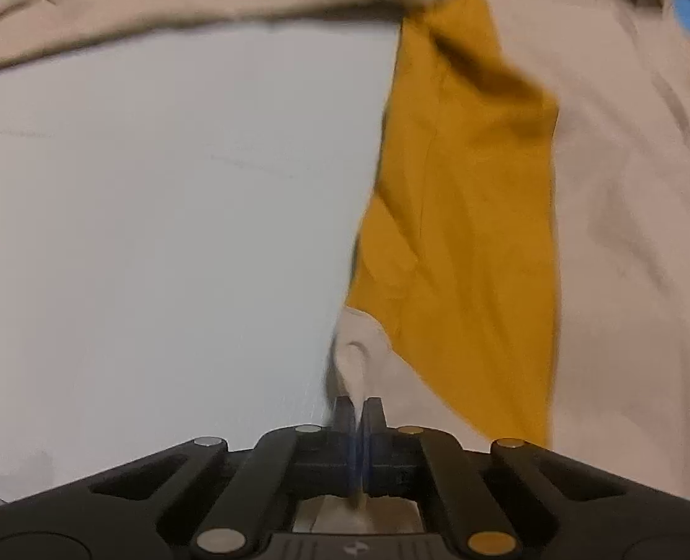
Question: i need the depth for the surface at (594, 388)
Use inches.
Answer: Around 8.0 in.

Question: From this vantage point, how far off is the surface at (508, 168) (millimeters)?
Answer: Estimated at 269 mm.

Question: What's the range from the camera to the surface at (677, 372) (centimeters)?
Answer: Maybe 20.9 cm.

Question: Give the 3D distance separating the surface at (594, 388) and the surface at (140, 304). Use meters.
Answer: About 0.219 m, straight-line.

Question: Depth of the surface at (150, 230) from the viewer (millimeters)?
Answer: I'd estimate 211 mm.

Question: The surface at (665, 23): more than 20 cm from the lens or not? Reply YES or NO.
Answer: YES

